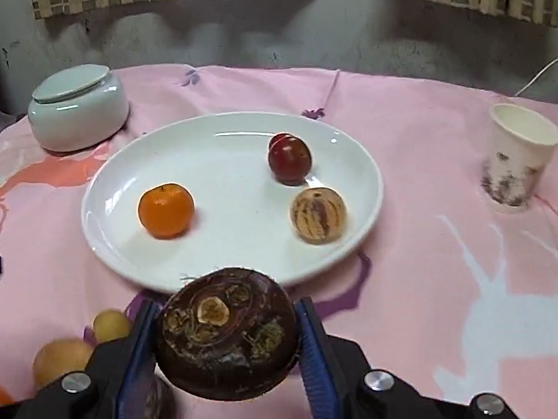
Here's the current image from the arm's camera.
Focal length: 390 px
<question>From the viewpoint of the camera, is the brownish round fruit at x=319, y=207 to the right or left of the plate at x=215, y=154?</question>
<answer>right</answer>
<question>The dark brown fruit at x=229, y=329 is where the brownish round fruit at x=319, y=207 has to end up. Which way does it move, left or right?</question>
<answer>left</answer>
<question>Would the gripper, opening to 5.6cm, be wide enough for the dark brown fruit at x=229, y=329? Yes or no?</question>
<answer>yes</answer>
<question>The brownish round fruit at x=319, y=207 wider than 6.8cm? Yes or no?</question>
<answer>no</answer>
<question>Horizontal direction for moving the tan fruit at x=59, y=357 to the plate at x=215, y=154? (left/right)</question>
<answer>right</answer>
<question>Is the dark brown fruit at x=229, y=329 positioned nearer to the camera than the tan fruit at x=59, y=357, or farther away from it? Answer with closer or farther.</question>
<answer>closer</answer>
